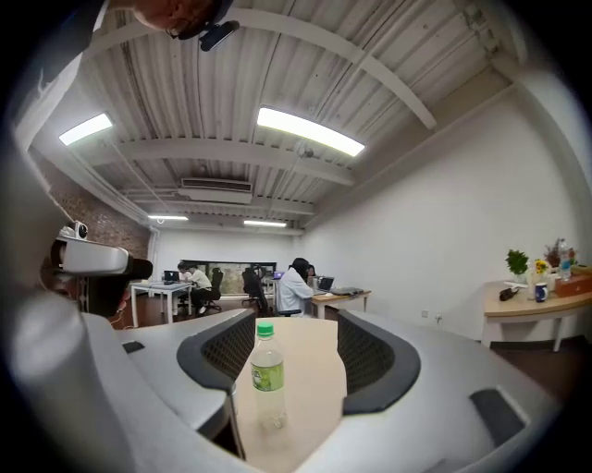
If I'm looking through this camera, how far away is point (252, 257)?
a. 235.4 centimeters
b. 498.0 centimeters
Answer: b
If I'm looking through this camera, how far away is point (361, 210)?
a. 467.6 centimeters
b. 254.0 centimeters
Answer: b
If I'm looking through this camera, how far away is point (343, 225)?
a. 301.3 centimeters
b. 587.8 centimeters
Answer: a
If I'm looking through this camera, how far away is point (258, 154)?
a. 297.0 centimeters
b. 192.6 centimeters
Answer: b
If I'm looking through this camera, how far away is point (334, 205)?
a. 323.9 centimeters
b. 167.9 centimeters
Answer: a
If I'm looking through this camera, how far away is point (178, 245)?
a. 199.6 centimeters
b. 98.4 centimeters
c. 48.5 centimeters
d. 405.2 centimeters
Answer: d
